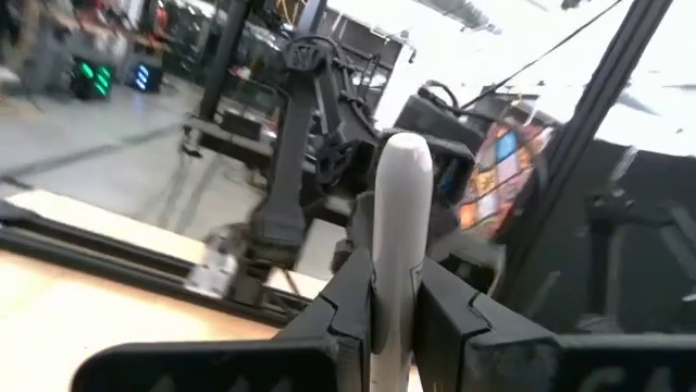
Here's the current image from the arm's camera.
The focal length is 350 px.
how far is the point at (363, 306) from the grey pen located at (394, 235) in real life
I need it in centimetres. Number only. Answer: 1.6
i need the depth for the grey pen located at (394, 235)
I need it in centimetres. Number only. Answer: 7.4
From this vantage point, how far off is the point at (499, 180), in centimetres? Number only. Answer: 377.4
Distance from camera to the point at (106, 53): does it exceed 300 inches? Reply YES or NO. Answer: NO
